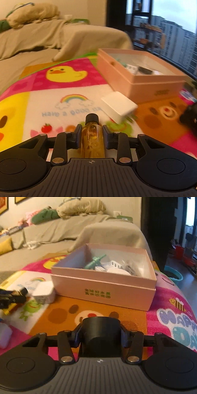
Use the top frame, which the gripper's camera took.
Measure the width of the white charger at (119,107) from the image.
5.6 cm.

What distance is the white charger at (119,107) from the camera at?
18.6 cm.

